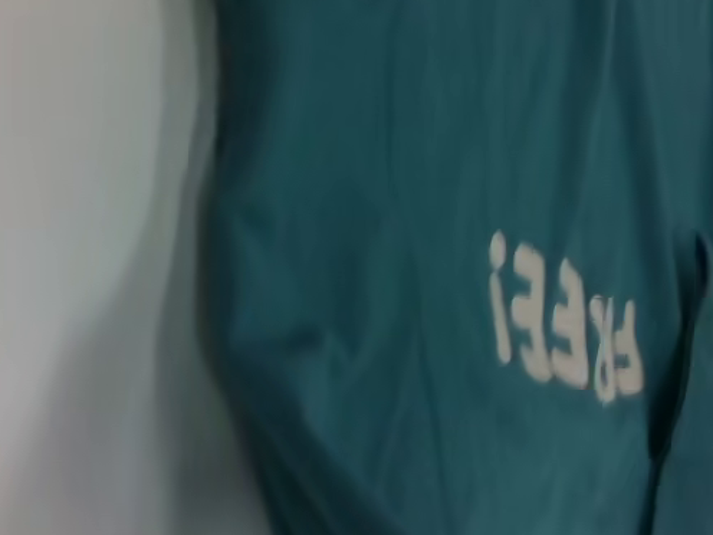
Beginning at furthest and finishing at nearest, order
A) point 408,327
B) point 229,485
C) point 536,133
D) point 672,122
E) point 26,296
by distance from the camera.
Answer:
point 672,122, point 536,133, point 408,327, point 229,485, point 26,296

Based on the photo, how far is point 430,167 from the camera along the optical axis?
0.290 m

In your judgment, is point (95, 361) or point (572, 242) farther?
point (572, 242)

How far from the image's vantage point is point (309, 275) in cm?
22.5

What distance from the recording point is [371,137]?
0.826 feet

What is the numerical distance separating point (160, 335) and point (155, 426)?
0.066ft

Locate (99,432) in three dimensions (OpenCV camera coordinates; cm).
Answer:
(-5.3, 3.4, 17.8)

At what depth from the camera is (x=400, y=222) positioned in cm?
26.4

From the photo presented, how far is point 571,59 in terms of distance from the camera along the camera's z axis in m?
0.397

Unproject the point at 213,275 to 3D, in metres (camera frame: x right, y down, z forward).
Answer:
(-0.033, 0.002, 0.201)

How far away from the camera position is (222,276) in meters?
0.201

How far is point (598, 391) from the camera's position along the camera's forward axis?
401mm

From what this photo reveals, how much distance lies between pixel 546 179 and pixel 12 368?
0.863 feet

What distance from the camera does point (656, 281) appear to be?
46.3cm

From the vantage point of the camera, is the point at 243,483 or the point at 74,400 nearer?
the point at 74,400

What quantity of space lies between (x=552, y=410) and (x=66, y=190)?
235 millimetres

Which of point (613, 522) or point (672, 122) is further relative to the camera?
point (672, 122)

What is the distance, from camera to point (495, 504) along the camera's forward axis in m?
0.315

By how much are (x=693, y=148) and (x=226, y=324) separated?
1.406 ft

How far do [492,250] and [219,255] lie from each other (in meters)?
0.152

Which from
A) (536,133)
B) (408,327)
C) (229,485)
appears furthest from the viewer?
(536,133)

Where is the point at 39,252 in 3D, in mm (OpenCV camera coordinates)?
(-62, -3, 169)
